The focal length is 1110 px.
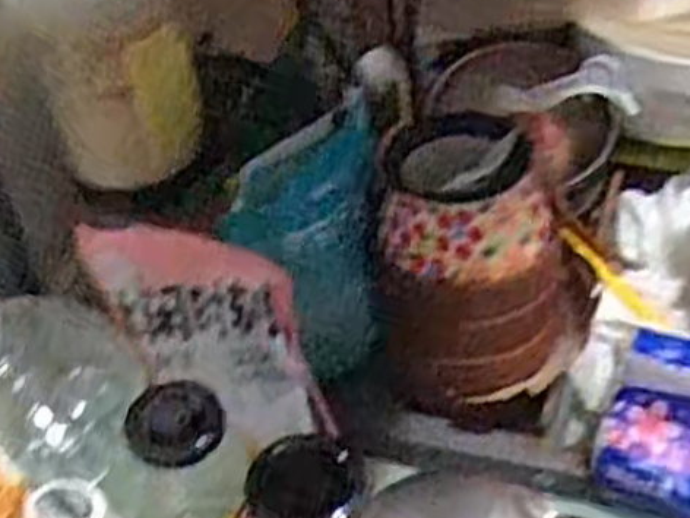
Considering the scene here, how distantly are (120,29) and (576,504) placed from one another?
355 mm

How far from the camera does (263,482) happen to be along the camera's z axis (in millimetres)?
545

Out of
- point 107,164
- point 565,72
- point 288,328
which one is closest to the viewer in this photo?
point 288,328

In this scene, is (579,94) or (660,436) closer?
(660,436)

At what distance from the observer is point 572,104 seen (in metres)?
0.72

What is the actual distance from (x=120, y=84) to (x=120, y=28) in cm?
3.2

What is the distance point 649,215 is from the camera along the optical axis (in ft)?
2.44

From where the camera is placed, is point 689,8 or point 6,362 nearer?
point 6,362

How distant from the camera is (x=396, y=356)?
62.5 cm

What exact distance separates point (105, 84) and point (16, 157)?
0.07 meters

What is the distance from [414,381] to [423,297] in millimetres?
58

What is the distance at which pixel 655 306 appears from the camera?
2.235 ft

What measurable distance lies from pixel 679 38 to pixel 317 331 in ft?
1.14

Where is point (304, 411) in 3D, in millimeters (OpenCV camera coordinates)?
(-21, 80, 582)

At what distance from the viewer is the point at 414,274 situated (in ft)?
1.94

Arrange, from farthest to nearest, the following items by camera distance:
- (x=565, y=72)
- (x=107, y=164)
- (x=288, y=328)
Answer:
(x=565, y=72)
(x=107, y=164)
(x=288, y=328)

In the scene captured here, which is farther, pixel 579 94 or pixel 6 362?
pixel 579 94

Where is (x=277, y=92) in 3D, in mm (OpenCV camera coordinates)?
(-41, -101, 673)

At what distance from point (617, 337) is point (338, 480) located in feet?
0.69

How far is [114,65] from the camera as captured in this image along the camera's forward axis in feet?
1.85

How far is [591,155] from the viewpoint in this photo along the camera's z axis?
73.5 centimetres

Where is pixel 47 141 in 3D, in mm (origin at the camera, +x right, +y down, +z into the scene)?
(-163, -64, 602)

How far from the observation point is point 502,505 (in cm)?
47.4
